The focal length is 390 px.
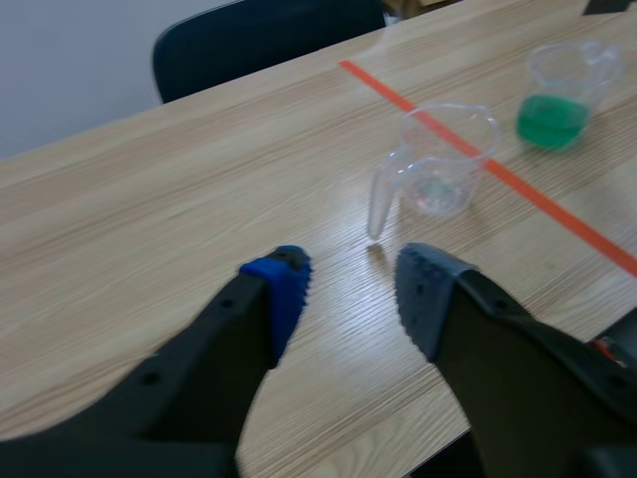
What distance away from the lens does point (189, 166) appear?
498mm

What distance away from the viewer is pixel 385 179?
0.354 meters

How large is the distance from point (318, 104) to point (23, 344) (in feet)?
1.483

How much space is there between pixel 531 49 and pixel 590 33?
0.113 meters

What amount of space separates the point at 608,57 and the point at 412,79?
24.6cm

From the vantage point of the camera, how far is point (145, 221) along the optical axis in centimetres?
44.2

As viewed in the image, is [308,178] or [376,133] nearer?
[308,178]

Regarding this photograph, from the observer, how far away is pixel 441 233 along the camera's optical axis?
397 mm

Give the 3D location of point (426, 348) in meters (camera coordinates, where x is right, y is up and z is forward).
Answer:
(0.036, -0.035, 0.134)

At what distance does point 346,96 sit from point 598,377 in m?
0.560

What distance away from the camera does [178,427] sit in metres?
0.071

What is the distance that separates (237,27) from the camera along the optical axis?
2.107 ft

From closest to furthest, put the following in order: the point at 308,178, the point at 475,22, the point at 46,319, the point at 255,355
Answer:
the point at 255,355
the point at 46,319
the point at 308,178
the point at 475,22

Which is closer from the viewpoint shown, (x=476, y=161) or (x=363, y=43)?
(x=476, y=161)

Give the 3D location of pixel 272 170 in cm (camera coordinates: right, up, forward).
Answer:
(-6.1, 9.4, 48.0)

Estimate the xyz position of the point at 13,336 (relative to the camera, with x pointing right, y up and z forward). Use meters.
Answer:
(-0.286, -0.083, 0.359)

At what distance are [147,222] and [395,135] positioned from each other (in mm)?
321

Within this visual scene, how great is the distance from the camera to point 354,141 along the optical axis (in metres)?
0.503

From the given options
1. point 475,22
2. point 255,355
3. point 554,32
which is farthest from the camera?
point 475,22

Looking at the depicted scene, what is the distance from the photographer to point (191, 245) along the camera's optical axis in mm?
413

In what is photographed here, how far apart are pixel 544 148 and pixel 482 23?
0.362 m

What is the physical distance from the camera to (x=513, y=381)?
0.298 feet

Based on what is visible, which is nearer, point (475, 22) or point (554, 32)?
point (554, 32)
